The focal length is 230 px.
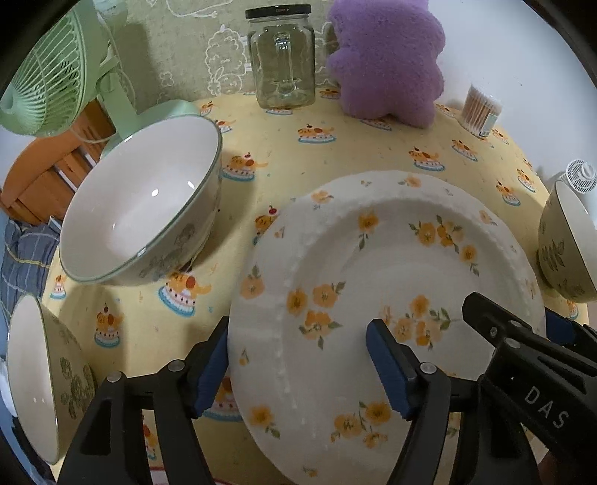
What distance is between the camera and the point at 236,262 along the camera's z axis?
149mm

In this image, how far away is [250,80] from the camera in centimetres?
26.2

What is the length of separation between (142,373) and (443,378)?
172mm

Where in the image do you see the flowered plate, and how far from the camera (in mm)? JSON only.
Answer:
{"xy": [392, 268], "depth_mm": 135}

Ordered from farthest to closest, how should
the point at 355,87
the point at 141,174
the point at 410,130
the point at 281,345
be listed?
the point at 410,130 > the point at 355,87 > the point at 141,174 > the point at 281,345

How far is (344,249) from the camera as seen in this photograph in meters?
0.130

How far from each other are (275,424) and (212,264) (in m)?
0.109

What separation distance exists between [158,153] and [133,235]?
0.064 m

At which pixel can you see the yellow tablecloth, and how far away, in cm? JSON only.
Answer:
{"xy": [298, 160], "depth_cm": 18.9}

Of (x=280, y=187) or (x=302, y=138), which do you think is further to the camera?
(x=302, y=138)

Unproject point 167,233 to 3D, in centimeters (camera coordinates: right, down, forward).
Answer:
(-5.4, -1.1, 8.1)

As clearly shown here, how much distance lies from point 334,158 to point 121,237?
0.189 m

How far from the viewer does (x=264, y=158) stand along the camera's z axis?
0.632 ft

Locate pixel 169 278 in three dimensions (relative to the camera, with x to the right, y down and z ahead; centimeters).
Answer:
(-9.5, 1.3, 14.7)

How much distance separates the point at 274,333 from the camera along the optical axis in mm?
100

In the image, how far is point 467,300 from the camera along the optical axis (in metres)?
0.108

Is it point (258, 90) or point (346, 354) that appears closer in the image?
point (346, 354)

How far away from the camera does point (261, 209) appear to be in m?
0.167

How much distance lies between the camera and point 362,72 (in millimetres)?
173
